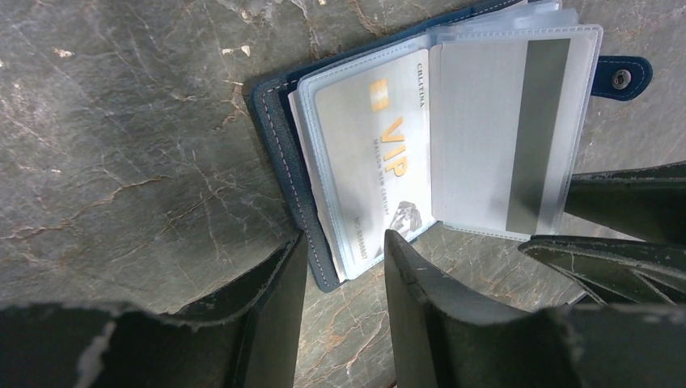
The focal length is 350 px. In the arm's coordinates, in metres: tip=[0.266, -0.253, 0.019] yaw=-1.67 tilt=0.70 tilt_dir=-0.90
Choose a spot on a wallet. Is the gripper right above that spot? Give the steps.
Wallet: at (286, 103)
Going straight down, the gripper lands at: (342, 237)
Offset right in the picture ≈ -0.021 m
Offset up in the picture ≈ 0.057 m
Picture right, in the arm's axes = (cos(yaw), sin(yaw)) = (cos(-1.67), sin(-1.67)) = (-0.099, -0.995)
Picture up, in the arm's axes = (-sin(yaw), cos(yaw)) = (0.995, -0.099)
Move = offset right × picture right + offset up × picture up = -0.021 × (-0.099, -0.995) + 0.057 × (0.995, -0.099) = (0.059, 0.015) m
New position = tip + move = (0.266, -0.253) + (0.059, 0.015) = (0.325, -0.238) m
Length of the move = √(0.059² + 0.015²) = 0.061 m
Lined up (within 0.02 m)? 0.061 ≥ 0.02, so no
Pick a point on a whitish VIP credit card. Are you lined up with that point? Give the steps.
Whitish VIP credit card: at (372, 107)
Going straight down, the gripper lands at: (342, 237)
Offset right in the picture ≈ 0.012 m
Offset up in the picture ≈ 0.054 m
Picture right, in the arm's axes = (cos(yaw), sin(yaw)) = (cos(-1.67), sin(-1.67)) = (-0.099, -0.995)
Picture up, in the arm's axes = (-sin(yaw), cos(yaw)) = (0.995, -0.099)
Move = offset right × picture right + offset up × picture up = 0.012 × (-0.099, -0.995) + 0.054 × (0.995, -0.099) = (0.053, -0.017) m
New position = tip + move = (0.266, -0.253) + (0.053, -0.017) = (0.319, -0.270) m
Length of the move = √(0.053² + (-0.017)²) = 0.056 m
Lined up (within 0.02 m)? 0.056 ≥ 0.02, so no
